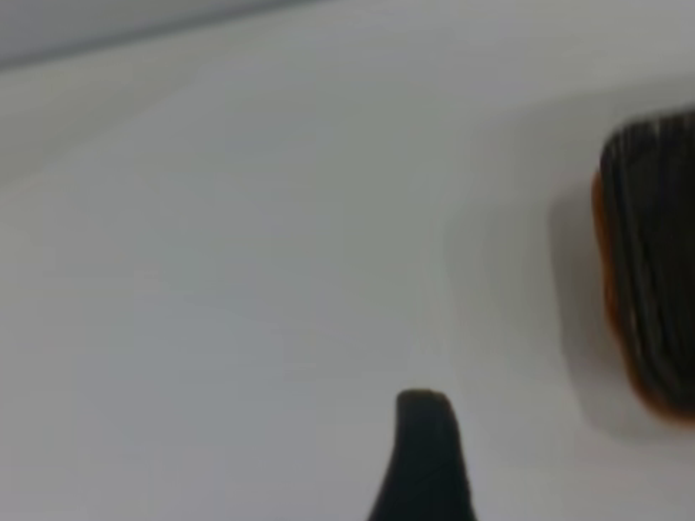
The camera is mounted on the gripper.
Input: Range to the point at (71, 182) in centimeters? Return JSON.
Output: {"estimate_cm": 72.5}
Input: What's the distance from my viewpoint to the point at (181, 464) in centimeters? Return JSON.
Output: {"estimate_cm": 65.2}
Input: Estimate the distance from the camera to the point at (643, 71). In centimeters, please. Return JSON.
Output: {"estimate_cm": 74.0}
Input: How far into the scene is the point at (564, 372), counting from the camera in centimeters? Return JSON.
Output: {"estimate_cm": 66.5}
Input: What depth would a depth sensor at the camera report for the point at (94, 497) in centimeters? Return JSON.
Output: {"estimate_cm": 64.7}
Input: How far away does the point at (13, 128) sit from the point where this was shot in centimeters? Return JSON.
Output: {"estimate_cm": 74.2}
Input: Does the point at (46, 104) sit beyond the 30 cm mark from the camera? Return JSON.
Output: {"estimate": true}
